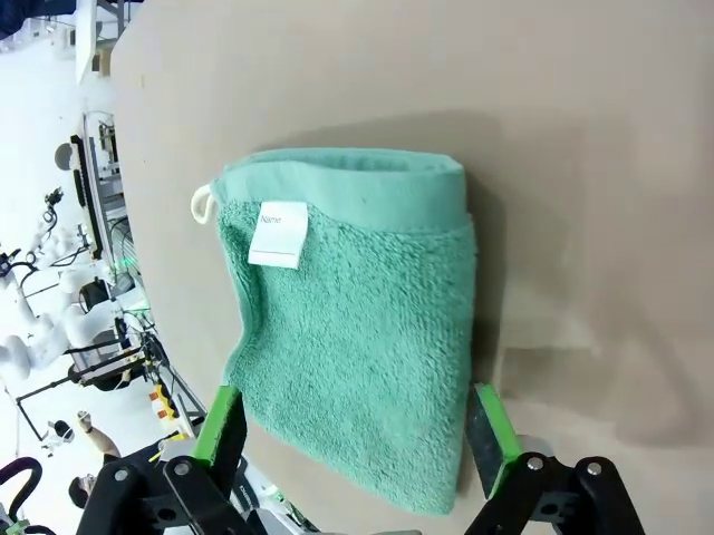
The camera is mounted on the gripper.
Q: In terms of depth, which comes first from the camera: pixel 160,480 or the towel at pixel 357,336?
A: Pixel 160,480
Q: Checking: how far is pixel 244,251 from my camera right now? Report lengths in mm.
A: 223 mm
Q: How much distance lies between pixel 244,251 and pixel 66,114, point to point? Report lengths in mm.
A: 3879 mm
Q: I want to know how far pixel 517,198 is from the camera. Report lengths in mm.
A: 122 mm
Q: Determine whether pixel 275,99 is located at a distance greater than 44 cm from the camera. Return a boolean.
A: False
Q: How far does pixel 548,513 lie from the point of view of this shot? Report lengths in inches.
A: 3.3 in
